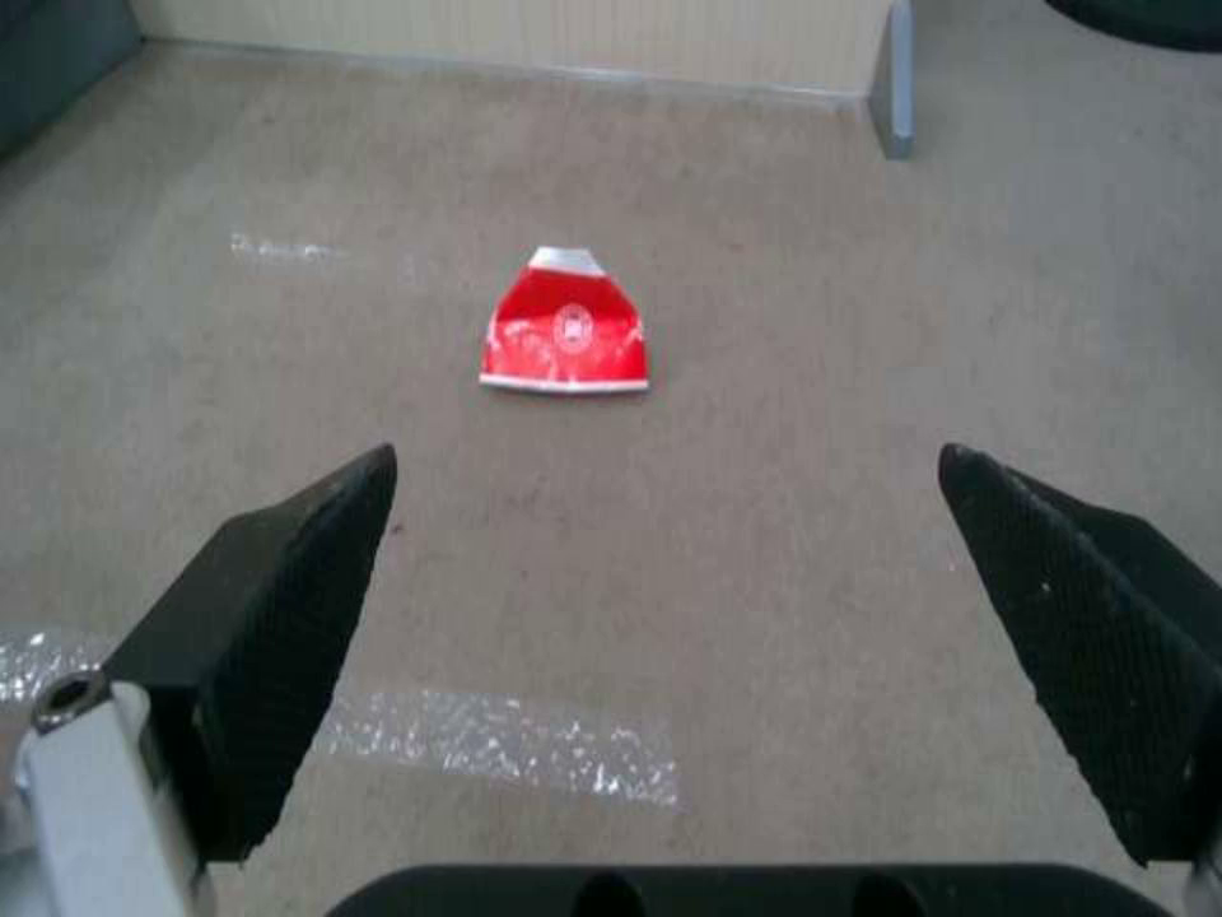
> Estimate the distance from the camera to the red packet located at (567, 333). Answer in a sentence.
From the lens, the red packet located at (567, 333) is about 61.3 centimetres away.
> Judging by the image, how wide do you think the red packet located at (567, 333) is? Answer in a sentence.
The red packet located at (567, 333) is approximately 14.9 centimetres in width.
